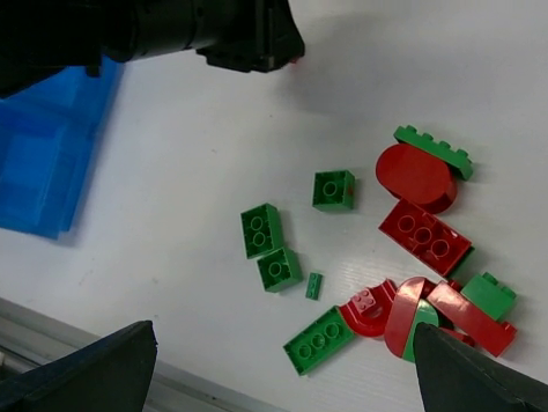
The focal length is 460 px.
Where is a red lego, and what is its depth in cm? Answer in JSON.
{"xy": [417, 230], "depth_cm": 33.3}
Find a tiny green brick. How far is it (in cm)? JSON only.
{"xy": [332, 185], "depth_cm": 40.2}
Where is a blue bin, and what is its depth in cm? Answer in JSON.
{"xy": [4, 162], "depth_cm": 70.4}
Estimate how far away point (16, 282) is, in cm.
65.3
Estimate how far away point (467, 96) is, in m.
0.37
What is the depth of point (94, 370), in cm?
10.5
